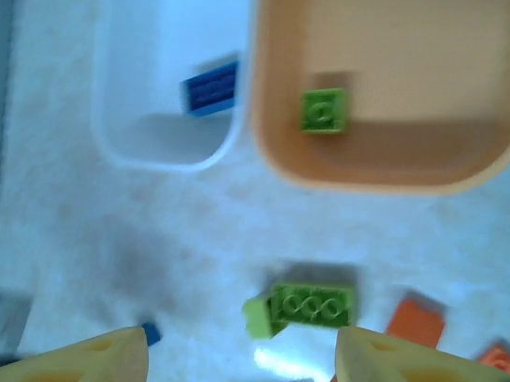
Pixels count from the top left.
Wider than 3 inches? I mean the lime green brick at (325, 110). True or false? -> False.
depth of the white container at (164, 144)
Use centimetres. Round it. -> About 39 centimetres.
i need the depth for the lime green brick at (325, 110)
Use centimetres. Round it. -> About 28 centimetres.
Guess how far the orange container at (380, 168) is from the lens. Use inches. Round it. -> About 11 inches.
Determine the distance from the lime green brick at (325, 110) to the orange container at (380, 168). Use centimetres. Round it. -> About 6 centimetres.
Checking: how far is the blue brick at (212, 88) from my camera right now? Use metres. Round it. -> About 0.33 metres.
